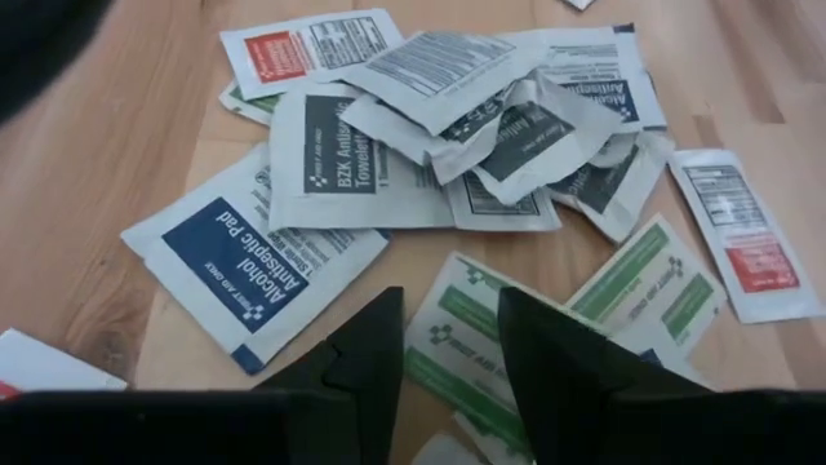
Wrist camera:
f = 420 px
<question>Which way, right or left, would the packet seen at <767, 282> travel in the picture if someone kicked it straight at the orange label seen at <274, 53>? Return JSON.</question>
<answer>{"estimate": "left"}</answer>
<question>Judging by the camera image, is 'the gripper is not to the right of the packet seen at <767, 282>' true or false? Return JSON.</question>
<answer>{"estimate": "true"}</answer>
